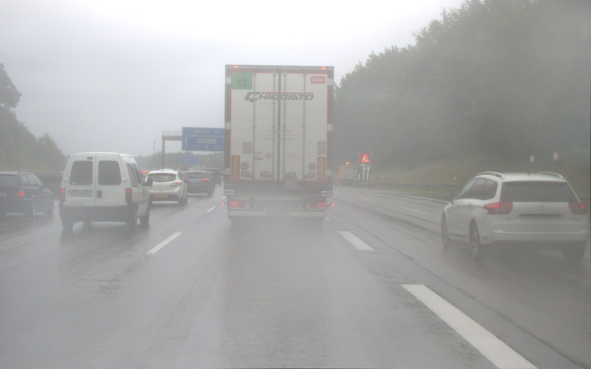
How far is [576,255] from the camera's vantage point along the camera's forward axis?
52.2 ft

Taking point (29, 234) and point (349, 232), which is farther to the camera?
point (29, 234)

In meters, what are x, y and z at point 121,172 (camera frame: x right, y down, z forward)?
(-4.06, -0.20, 24.89)

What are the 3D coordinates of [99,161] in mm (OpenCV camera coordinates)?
(-4555, -445, 24815)

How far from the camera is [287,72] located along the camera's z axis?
81.7 feet

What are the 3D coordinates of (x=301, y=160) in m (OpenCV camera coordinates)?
(0.19, -0.49, 24.93)

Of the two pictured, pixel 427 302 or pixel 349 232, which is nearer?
pixel 427 302

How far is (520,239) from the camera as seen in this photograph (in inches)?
623

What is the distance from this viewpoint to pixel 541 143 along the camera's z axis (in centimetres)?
7557

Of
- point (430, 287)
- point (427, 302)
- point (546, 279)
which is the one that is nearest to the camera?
point (427, 302)

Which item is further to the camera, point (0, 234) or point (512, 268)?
point (0, 234)

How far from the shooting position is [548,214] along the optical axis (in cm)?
1579

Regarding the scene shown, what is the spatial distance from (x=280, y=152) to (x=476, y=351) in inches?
639

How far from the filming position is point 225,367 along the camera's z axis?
80.8 ft

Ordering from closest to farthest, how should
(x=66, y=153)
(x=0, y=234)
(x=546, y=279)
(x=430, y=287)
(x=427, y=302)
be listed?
1. (x=427, y=302)
2. (x=430, y=287)
3. (x=546, y=279)
4. (x=66, y=153)
5. (x=0, y=234)

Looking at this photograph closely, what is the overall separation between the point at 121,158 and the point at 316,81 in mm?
4936

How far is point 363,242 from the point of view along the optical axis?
71.1 ft

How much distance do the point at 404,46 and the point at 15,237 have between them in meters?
12.5

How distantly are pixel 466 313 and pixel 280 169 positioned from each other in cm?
1396

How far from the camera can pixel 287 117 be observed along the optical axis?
2494 cm

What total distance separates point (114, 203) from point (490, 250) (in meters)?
11.3

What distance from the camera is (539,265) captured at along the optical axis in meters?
15.8

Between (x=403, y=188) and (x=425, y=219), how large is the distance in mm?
878
